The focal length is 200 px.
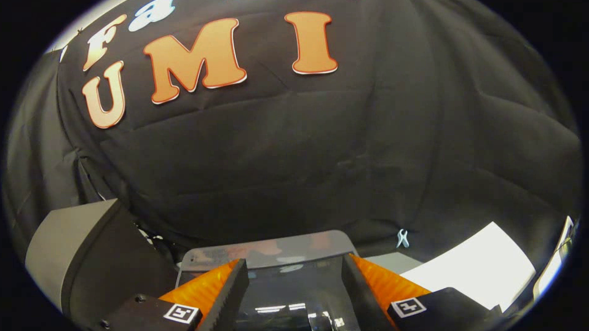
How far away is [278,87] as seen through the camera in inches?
27.40

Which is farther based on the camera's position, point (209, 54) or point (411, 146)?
point (411, 146)

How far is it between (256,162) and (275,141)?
0.130 m

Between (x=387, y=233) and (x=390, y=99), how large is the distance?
863 mm

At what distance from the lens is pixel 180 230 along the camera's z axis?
101.6 centimetres

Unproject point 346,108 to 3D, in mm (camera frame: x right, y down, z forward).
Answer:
(207, -266, 762)

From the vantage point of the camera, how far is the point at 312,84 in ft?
2.310

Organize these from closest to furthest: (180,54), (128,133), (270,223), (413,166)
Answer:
(180,54)
(128,133)
(413,166)
(270,223)

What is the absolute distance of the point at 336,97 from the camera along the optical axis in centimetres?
73.7

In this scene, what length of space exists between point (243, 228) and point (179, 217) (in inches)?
14.90

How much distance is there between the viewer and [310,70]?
67.7 cm

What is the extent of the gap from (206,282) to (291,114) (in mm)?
726

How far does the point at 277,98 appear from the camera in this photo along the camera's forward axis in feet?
2.351

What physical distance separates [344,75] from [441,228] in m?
0.997

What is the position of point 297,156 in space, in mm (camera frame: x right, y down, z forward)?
(14, -42, 844)

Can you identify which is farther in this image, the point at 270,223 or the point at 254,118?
the point at 270,223

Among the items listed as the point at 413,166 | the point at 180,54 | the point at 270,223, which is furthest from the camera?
the point at 270,223

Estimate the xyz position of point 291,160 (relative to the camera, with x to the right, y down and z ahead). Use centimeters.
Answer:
(-1.2, -2.4, 84.8)

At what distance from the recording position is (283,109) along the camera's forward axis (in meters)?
0.738

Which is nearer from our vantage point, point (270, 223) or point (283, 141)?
point (283, 141)

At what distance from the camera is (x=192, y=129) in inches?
28.54

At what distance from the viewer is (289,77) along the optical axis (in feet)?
2.233

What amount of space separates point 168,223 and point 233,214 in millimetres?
461
